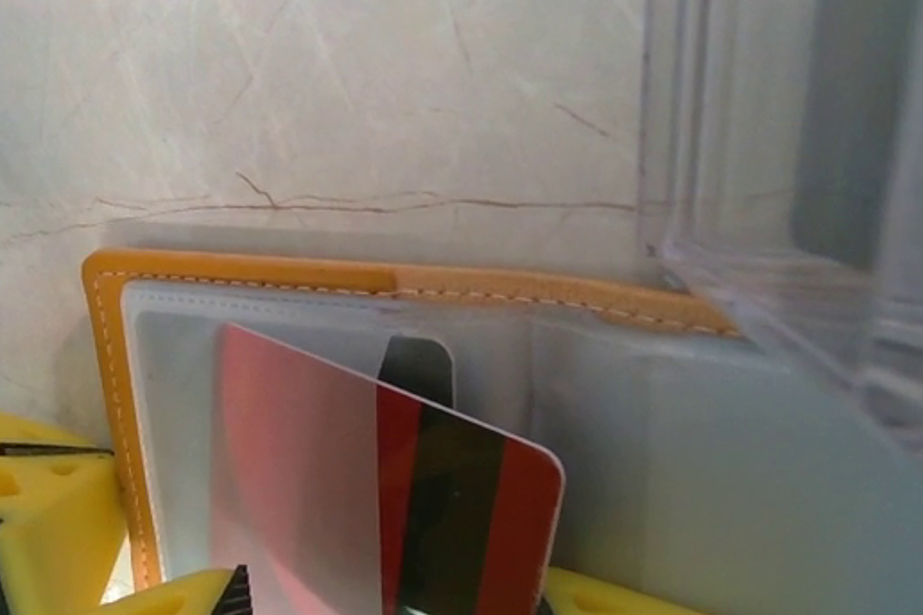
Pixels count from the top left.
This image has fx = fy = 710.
If the robot visits the red credit card at (388, 520) first and then the wallet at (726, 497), which way does it travel between them, left or right?

right

Quick one, camera's view: which side of the wallet is farther from the gripper, right or left?

right

